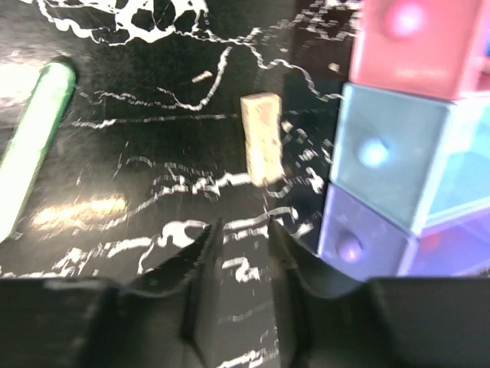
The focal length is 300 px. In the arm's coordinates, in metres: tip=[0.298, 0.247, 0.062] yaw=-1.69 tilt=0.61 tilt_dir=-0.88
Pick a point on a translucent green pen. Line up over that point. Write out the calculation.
Translucent green pen: pixel (24, 153)
Spot straight below the gripper: (209, 186)
Offset right in the image ≈ -0.086 m
Offset up in the image ≈ 0.041 m
Image right, in the arm's axes = (cos(yaw), sin(yaw)) = (cos(-1.69), sin(-1.69)) = (-0.119, -0.993)
Image up, in the arm's axes = (-sin(yaw), cos(yaw)) = (0.993, -0.119)
Move = offset right * image right + offset up * image up = -0.086 * (-0.119, -0.993) + 0.041 * (0.993, -0.119) = (0.051, 0.081) m
New position = tip + move = (0.298, 0.247) + (0.051, 0.081) = (0.349, 0.328) m
Length of the move = sqrt(0.051^2 + 0.081^2) = 0.096 m
Lined up already (within 0.02 m)? 0.096 >= 0.02, so no
